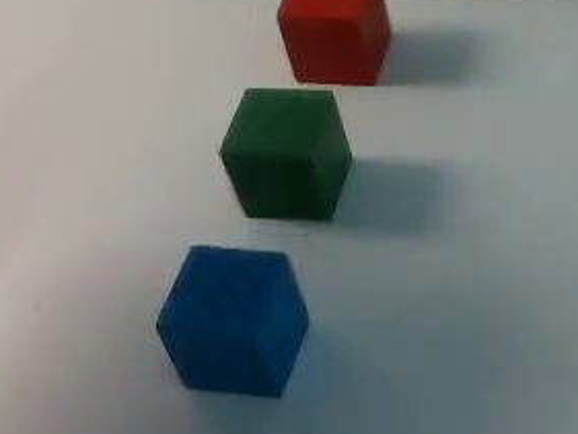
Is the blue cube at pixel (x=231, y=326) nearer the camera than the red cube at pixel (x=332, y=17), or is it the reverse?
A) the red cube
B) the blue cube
B) the blue cube
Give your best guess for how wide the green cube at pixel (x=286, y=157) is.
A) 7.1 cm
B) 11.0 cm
A) 7.1 cm
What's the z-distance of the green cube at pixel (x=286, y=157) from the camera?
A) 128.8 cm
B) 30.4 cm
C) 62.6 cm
C) 62.6 cm
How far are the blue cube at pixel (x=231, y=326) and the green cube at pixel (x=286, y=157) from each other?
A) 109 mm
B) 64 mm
A) 109 mm
